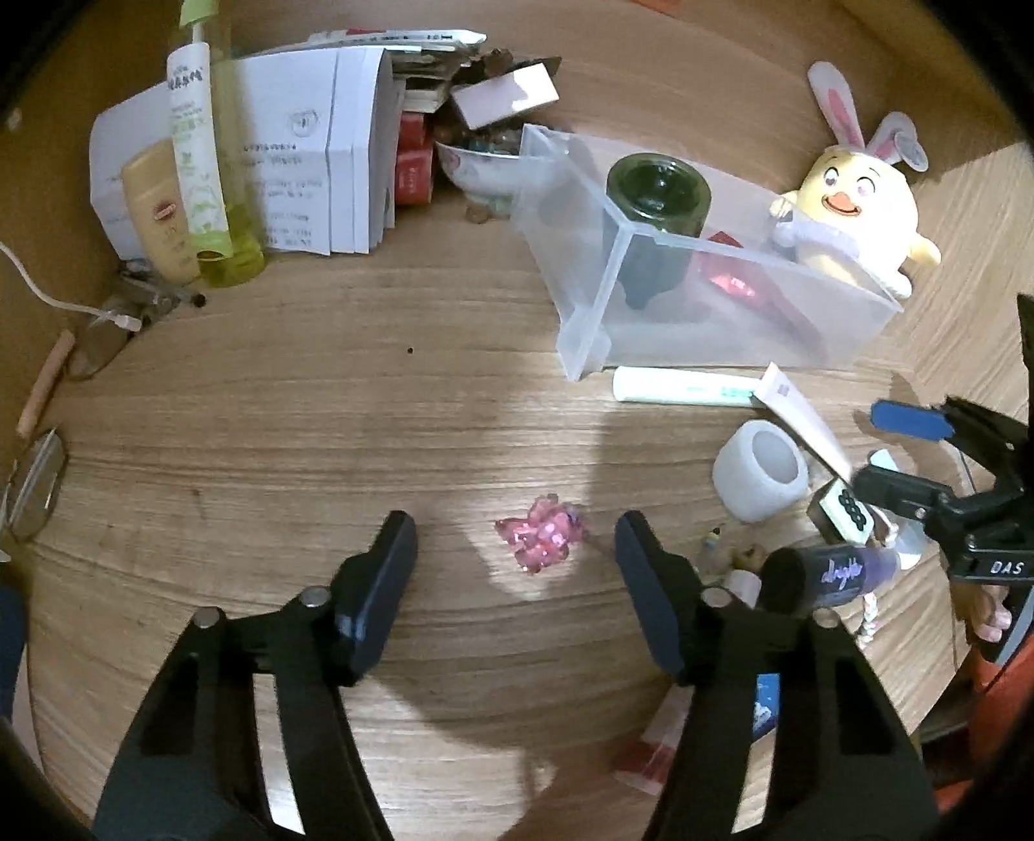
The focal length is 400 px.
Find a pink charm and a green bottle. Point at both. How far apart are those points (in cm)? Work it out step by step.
Pink charm: pixel (540, 541), depth ≈ 12.9 cm
Green bottle: pixel (231, 258), depth ≈ 18.0 cm
Gap across the image ≈ 22.7 cm
Depth gap = 18.0 − 12.9 = 5.1 cm
Distance = √(gap across the image² + depth gap²) = √(22.7² + 5.1²) = 23.3 cm
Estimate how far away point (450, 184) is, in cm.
29.8
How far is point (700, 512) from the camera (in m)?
0.144
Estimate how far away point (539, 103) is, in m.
0.221
